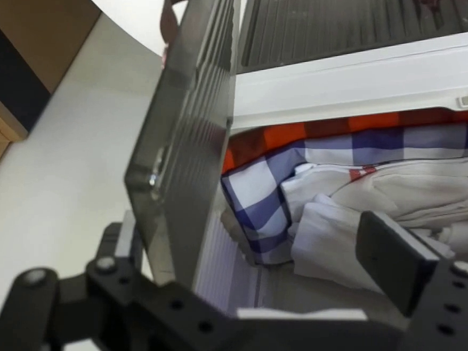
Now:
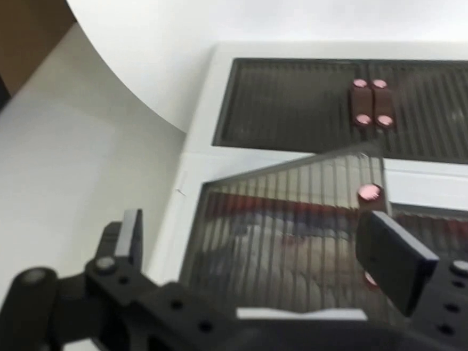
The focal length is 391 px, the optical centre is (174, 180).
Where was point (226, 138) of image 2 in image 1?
[249, 64]
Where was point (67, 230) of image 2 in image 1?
[113, 217]
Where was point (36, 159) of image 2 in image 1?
[78, 151]
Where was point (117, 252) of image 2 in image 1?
on the gripper
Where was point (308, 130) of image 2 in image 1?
[356, 28]
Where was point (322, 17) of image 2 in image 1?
out of view
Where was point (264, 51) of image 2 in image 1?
out of view
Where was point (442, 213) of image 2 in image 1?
out of view
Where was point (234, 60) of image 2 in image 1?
out of view
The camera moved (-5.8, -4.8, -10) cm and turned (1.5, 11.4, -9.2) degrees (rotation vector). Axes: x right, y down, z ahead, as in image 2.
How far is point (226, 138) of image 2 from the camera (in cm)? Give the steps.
Match in image 1: (249, 64)
Lens distortion: small
With the camera's turn undone = (249, 64) rotated by (-1.5, -11.4, 9.2) degrees = (187, 84)
Shift in y = 84 - 138 = -54 px
Pixels from centre = 84 - 180 = -96 px
Depth = (focal length * move down - pixels from centre * move ahead) / shift = (391 * (-4.8) - (-96) * (-10)) / (-54) = (-1876.8 - 960) / (-54) = -2836.8 / (-54) = 52.5 cm
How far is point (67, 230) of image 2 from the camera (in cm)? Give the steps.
Match in image 1: (113, 217)
Lens distortion: small
With the camera's turn undone = (113, 217) rotated by (-1.5, -11.4, 9.2) degrees = (23, 212)
Shift in x = 23 - 67 = -44 px
Pixels from centre = 23 - 174 = -151 px
Depth = (focal length * move right - pixels from centre * move ahead) / shift = (391 * (-5.8) - (-151) * (-10)) / (-44) = (-2267.8 - 1510) / (-44) = -3777.8 / (-44) = 85.9 cm
